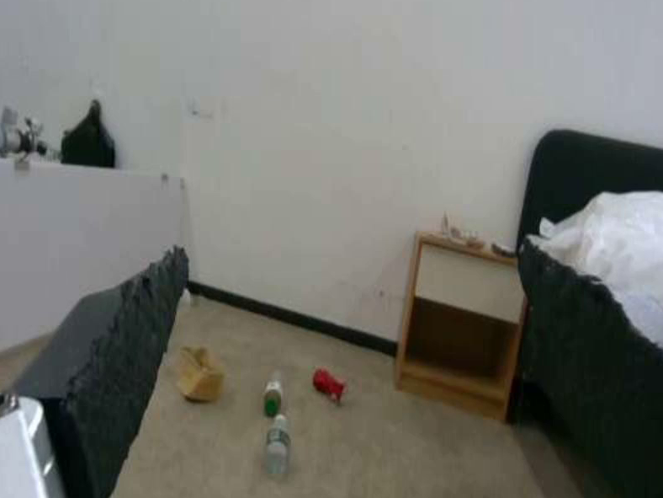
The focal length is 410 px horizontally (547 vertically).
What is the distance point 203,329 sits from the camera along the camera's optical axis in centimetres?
158.2

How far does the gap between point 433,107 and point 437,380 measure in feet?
2.703

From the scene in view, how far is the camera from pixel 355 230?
1.791m

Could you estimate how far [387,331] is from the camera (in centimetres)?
178.5

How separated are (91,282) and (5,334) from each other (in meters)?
0.317

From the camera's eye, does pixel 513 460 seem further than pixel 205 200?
No

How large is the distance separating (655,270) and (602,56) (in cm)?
101.2

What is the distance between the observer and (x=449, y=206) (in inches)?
67.64

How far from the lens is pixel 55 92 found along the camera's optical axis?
2006 millimetres

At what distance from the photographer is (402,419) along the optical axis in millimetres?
1293

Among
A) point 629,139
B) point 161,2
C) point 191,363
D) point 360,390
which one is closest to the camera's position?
point 191,363

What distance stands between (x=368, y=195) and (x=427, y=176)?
255 mm

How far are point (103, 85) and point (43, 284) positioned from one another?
1054 mm

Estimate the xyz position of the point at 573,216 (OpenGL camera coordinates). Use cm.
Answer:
(93.1, 9.2, -159.5)

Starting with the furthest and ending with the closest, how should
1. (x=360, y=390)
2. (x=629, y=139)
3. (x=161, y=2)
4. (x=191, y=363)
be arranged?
(x=161, y=2), (x=629, y=139), (x=360, y=390), (x=191, y=363)

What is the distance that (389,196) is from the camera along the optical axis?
175.8 cm

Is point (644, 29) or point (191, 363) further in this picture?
point (644, 29)

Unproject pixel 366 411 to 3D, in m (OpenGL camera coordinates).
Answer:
(0.110, -0.388, -1.295)

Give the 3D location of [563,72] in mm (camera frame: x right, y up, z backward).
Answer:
(892, 508, -1606)

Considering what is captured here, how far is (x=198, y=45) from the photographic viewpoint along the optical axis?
1865 millimetres

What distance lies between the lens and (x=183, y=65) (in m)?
1.883

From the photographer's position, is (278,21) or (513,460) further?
(278,21)

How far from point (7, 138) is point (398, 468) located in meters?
1.555
